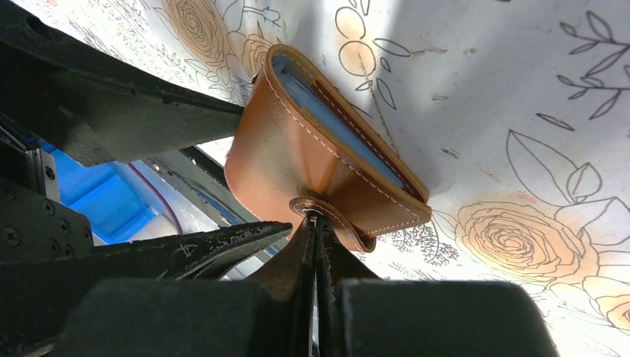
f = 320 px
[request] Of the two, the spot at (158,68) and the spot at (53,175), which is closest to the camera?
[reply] the spot at (53,175)
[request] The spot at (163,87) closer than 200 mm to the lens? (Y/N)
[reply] Y
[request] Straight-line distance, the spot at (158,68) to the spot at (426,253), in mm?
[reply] 179 mm
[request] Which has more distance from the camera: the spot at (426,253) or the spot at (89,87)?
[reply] the spot at (426,253)
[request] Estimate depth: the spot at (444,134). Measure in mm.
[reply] 92 mm
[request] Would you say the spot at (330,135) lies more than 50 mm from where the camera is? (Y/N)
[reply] Y
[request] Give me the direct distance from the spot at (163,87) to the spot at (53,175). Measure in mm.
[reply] 65 mm
